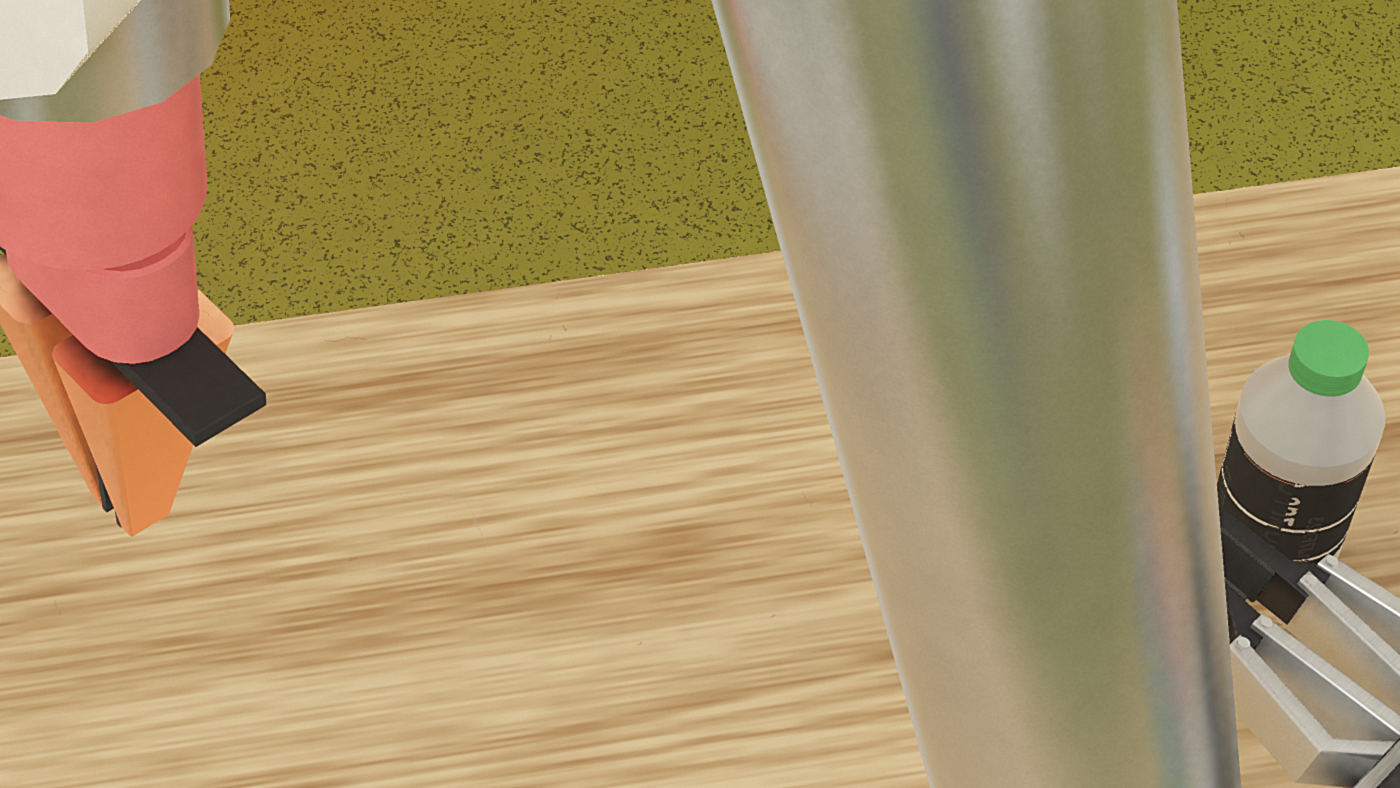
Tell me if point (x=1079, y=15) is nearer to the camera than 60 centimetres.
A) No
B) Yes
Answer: B
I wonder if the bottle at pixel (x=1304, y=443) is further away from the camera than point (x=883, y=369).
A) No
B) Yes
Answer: B
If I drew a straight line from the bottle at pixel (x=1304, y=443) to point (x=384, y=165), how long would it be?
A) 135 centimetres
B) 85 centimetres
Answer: A
